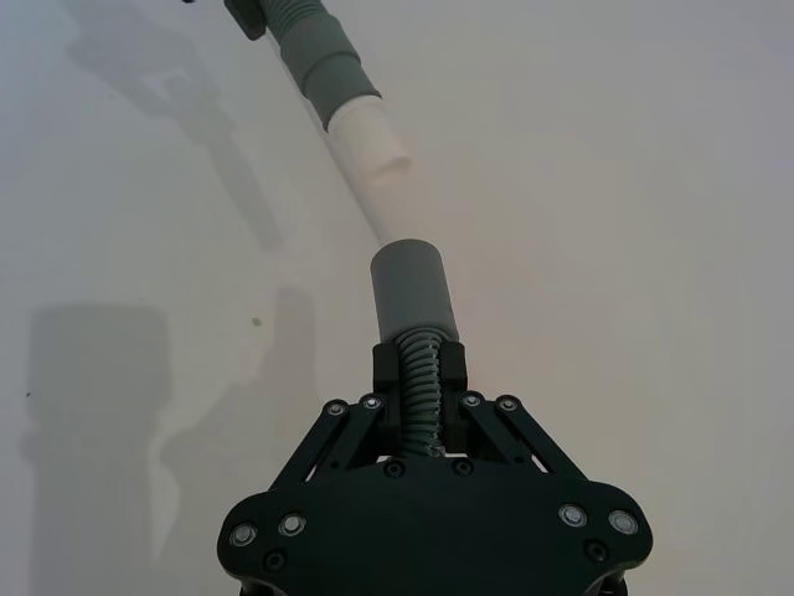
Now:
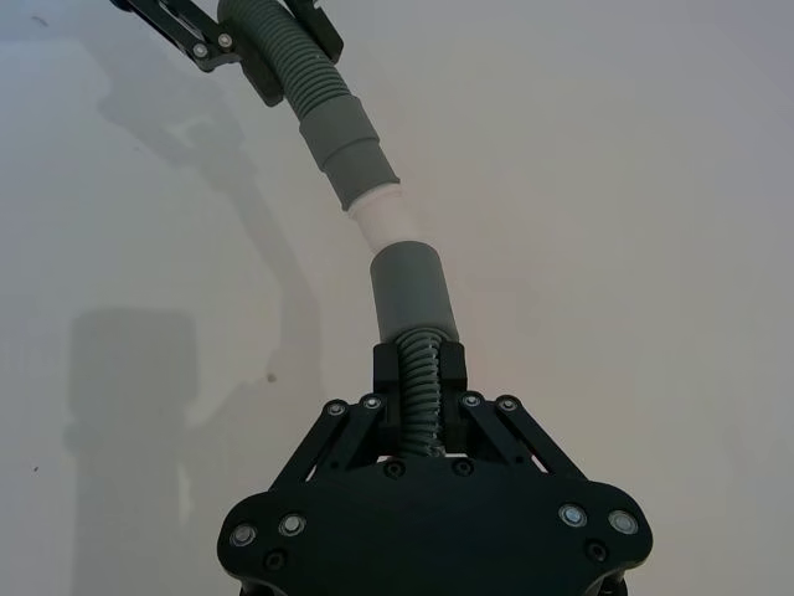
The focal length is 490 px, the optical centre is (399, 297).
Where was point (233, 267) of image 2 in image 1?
[216, 216]
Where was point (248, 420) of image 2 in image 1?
[236, 359]
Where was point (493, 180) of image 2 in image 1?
[468, 136]
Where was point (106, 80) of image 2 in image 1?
[78, 30]
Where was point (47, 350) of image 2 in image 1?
[31, 294]
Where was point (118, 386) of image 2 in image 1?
[105, 329]
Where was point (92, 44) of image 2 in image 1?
out of view
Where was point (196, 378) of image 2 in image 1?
[183, 320]
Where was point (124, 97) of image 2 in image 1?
[98, 48]
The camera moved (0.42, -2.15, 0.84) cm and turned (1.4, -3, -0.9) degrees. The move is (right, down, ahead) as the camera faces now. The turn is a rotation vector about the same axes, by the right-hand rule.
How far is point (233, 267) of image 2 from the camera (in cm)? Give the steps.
Same point in image 1: (216, 216)
Lens distortion: small
Corrected for the turn = (216, 216) rotated by (-1.4, 3, 0.9) degrees = (246, 227)
Shift in y = 227 − 267 = -40 px
Pixels from centre = 227 − 297 = -70 px
Depth = (focal length × move down − pixels from centre × move ahead) / shift = (490 × (-2.15) − (-70) × 0.84) / (-40) = (-1053.5 − (-58.8)) / (-40) = -994.7 / (-40) = 24.9 cm
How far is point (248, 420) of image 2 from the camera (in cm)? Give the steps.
Same point in image 1: (236, 359)
Lens distortion: small
Corrected for the turn = (236, 359) rotated by (-1.4, 3, 0.9) degrees = (263, 368)
Shift in y = 368 − 420 = -52 px
Pixels from centre = 368 − 297 = 71 px
Depth = (focal length × move down − pixels from centre × move ahead) / shift = (490 × (-2.15) − 71 × 0.84) / (-52) = (-1053.5 − 59.64) / (-52) = -1113.14 / (-52) = 21.4 cm
